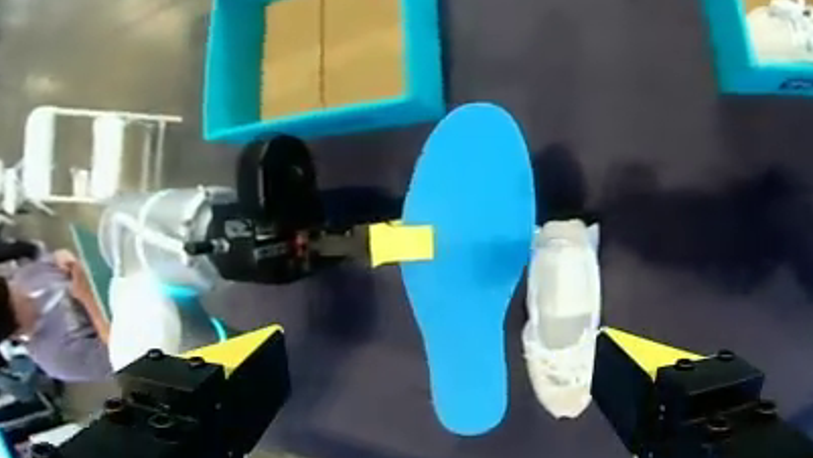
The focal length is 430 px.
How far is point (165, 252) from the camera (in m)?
0.310
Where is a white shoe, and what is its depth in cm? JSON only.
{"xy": [564, 288], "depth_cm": 50.9}
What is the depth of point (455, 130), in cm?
27.9
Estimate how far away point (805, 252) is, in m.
0.456
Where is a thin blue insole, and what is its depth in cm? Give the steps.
Position in the image: (475, 183)
Opposite edges: (402, 266), (523, 271)
Size in the image = sqrt((523 - 402)^2 + (271 - 266)^2) = 121 px
Actual size ≈ 8.1 cm
Distance = focal length * actual size / size in the image = 430 * 8.1 / 121 = 28.8 cm
